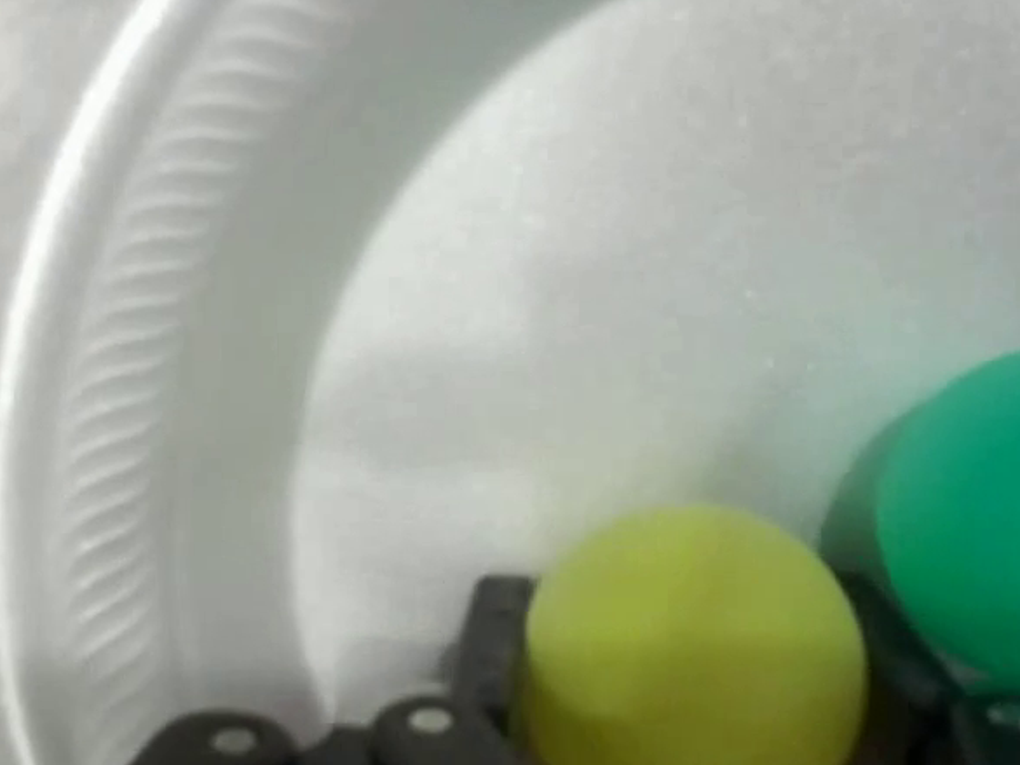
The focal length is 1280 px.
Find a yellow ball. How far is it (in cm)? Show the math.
Location: (696, 678)
Edges: (527, 653), (867, 701)
Span in pixels = √((867 − 527)² + (701 − 653)²) = 343 px
Real span ≈ 3.9 cm
Depth = focal length × real span ÷ span in pixels = 1280 × 3.9 ÷ 343 = 14.6 cm
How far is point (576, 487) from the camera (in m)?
0.168
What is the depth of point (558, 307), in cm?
16.2
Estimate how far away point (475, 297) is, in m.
0.161
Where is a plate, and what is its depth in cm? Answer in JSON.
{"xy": [801, 190], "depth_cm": 16.0}
